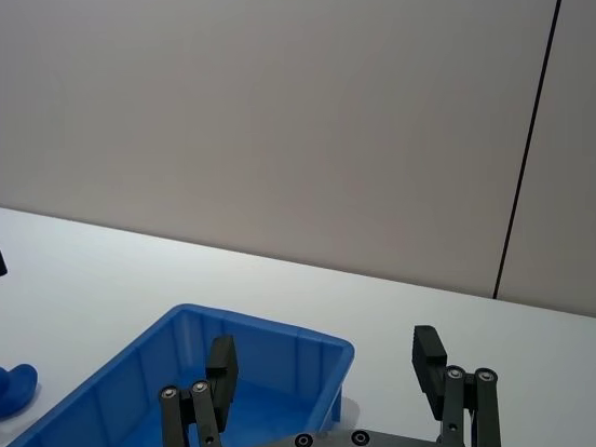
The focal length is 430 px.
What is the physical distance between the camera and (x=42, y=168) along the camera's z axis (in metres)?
0.79

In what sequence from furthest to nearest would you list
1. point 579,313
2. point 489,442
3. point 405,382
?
point 579,313 → point 405,382 → point 489,442

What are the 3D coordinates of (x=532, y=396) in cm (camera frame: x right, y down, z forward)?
(22.3, 16.4, 38.9)

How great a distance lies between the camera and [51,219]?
80.8 centimetres

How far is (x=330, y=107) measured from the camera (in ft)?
1.81

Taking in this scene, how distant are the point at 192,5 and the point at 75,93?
0.868 ft

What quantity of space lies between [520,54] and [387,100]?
5.97 inches

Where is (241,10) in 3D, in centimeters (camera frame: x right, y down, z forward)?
(-7.2, -27.4, 55.3)

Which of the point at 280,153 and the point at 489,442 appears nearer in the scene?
the point at 489,442

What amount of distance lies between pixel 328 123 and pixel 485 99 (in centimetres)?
19.1

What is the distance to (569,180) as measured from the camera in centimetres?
47.2

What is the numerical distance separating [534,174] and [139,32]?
56.2 cm

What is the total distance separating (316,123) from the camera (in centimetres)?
56.6

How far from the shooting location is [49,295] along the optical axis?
1.839ft

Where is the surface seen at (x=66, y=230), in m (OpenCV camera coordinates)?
(-0.407, 0.013, 0.758)

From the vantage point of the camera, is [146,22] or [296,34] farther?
[146,22]

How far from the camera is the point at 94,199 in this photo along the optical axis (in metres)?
0.77

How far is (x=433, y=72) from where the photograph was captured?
1.612 feet

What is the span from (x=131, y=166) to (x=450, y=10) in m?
0.53

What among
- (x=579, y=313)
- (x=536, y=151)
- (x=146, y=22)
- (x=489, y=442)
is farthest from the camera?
(x=146, y=22)

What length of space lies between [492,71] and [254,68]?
296mm

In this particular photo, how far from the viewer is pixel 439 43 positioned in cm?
47.9

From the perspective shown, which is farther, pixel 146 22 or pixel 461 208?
pixel 146 22
